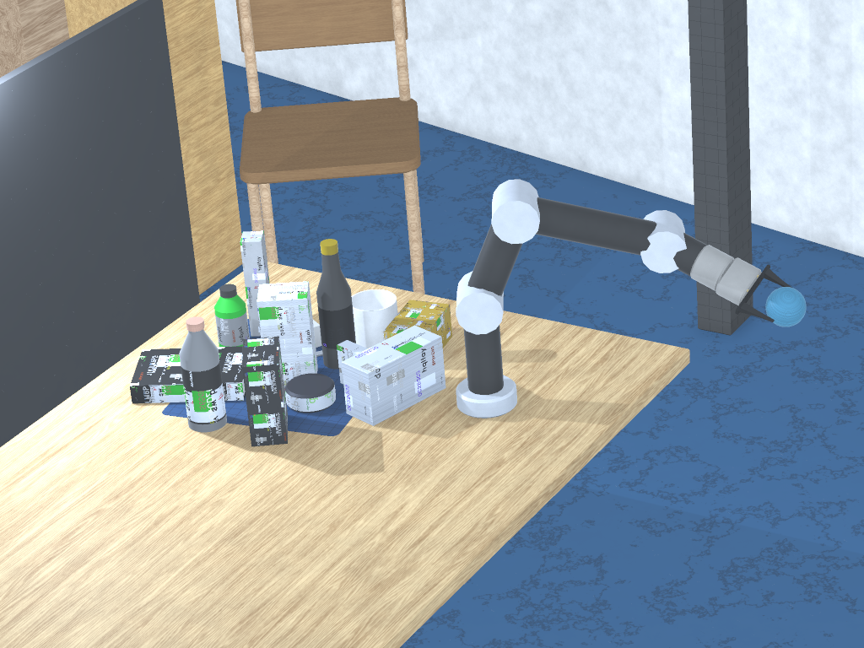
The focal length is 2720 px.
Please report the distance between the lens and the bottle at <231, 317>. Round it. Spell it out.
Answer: four hundred seventy-eight centimetres
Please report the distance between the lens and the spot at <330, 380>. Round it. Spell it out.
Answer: four hundred sixty-three centimetres
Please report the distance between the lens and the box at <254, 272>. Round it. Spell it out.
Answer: four hundred eighty-one centimetres
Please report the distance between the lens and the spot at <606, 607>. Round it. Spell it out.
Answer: five hundred fifty-nine centimetres
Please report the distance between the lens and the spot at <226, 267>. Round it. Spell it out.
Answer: seven hundred ten centimetres
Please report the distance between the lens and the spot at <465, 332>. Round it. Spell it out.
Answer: four hundred fifty-one centimetres
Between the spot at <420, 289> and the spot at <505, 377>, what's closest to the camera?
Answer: the spot at <505, 377>
